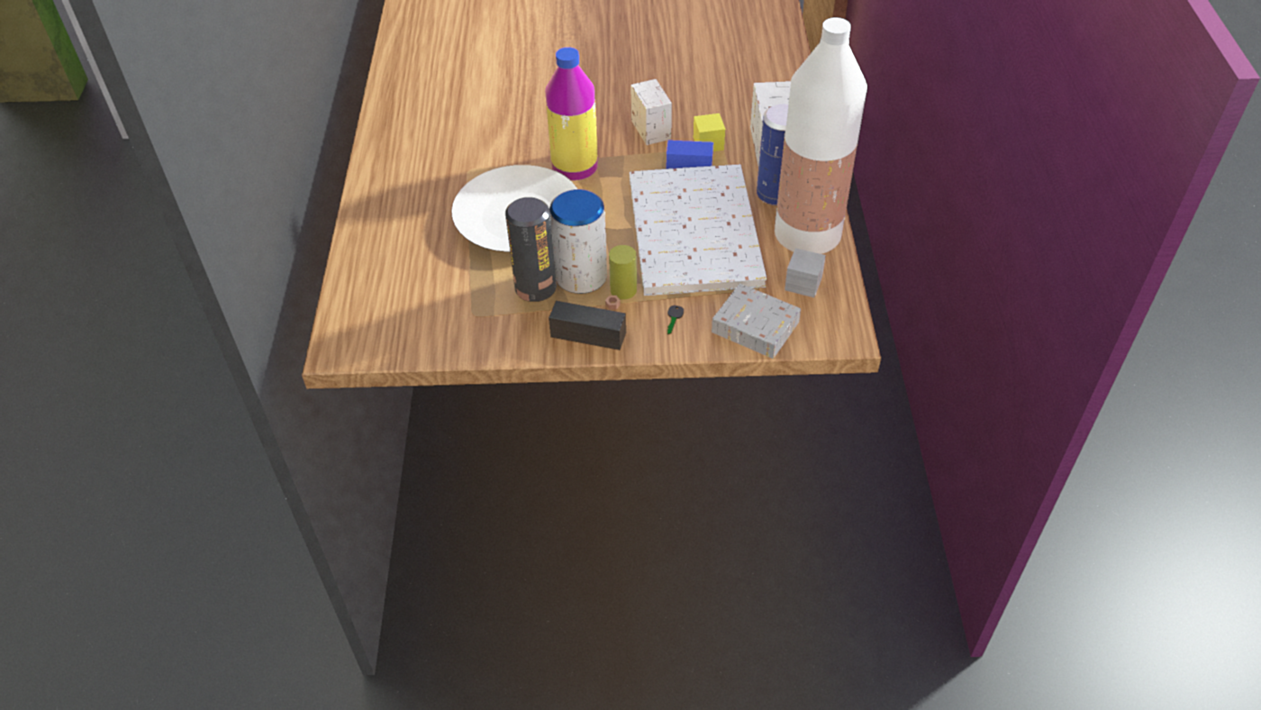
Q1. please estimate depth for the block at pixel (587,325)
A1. Around 1.34 m.

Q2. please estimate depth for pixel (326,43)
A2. Around 1.72 m.

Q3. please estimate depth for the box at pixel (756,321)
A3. Around 1.35 m.

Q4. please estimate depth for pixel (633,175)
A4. Around 1.55 m.

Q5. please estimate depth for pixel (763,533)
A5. Around 2.09 m.

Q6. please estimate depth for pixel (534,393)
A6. Around 2.32 m.

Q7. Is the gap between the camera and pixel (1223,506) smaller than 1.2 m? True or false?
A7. False.

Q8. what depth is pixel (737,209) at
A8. Around 1.50 m.

